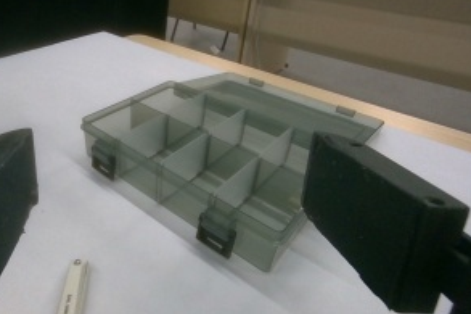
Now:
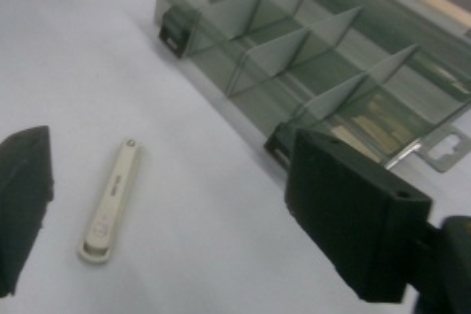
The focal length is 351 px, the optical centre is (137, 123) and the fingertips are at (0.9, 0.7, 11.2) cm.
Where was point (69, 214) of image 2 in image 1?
out of view
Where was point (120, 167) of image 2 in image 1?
[70, 286]
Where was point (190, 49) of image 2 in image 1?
[120, 170]
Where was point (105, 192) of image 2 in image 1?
[58, 313]
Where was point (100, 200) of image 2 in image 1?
out of view
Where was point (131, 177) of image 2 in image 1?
[81, 294]
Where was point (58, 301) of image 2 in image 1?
out of view
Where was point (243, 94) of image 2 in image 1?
[172, 197]
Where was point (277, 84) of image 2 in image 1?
[193, 183]
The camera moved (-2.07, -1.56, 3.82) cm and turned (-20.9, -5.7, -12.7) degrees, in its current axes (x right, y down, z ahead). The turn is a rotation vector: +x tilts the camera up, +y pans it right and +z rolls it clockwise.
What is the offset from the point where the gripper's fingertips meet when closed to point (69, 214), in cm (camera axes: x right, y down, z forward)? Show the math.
Match in image 1: out of view, so can't triangulate
Depth by eye ≈ 18.5 cm
Right of the camera = (x - centre x) * depth / focal length = (69 - 137) * 18.5 / 351 = -3.6 cm
Down from the camera = (y - centre y) * depth / focal length = (214 - 123) * 18.5 / 351 = 4.8 cm
From the fingertips = (right, down, depth) - fingertips = (-3.6, 4.8, 18.5) - (0.9, 0.7, 11.2) = (-4.5, 4.1, 7.3) cm
Is that point where the fingertips would close? no
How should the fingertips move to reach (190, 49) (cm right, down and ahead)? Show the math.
Match in image 1: (120, 170)
Lens distortion: small
Corrected for the turn = (120, 170) rotated by (20.9, 5.7, 12.7) degrees = (159, 40)
Shift in x = 159 - 190 = -31 px
Pixels from centre = 159 - 137 = 22 px
Depth = (focal length * move right - pixels from centre * move ahead) / shift = (351 * (-2.07) - 22 * 3.82) / (-31) = (-726.57 - 84.04) / (-31) = -810.61 / (-31) = 26.1 cm
Right of the camera = (x - centre x) * depth / focal length = (190 - 137) * 26.1 / 351 = 3.9 cm
Down from the camera = (y - centre y) * depth / focal length = (49 - 123) * 26.1 / 351 = -5.5 cm
From the fingertips = (right, down, depth) - fingertips = (3.9, -5.5, 26.1) - (0.9, 0.7, 11.2) = (3.0, -6.2, 14.9) cm
Is that point where the fingertips would close? no
